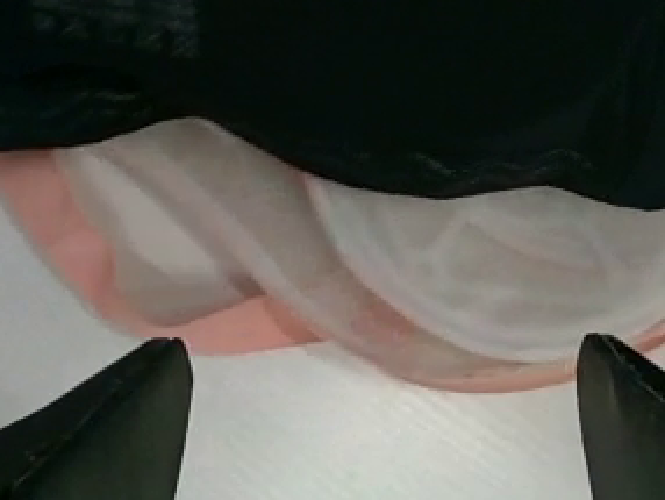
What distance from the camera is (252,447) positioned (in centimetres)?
27.8

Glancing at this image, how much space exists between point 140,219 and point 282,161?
4.6 cm

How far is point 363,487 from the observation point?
28.4 cm

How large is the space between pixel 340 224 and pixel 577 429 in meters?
0.107

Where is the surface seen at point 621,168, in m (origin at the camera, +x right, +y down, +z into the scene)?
(0.083, -0.023, 0.256)

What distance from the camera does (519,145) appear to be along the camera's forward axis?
0.813ft

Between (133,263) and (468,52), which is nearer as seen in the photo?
(468,52)

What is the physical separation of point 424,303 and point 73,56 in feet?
0.383

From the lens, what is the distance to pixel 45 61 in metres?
0.234

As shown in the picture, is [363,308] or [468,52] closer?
[468,52]

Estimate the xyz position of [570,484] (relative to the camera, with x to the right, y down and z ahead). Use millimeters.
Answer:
(78, 77, 293)

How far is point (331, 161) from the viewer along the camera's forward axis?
246 millimetres

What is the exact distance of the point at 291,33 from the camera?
0.231 metres

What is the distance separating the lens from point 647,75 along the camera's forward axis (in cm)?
24.5

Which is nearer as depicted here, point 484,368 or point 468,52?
point 468,52

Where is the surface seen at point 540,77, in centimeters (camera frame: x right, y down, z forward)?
(5.6, -4.6, 24.0)

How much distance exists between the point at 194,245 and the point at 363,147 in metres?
0.060

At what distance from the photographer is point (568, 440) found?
292 mm

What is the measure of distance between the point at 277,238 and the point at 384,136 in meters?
0.045

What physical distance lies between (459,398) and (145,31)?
14.6 centimetres

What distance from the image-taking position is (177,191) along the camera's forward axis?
264mm
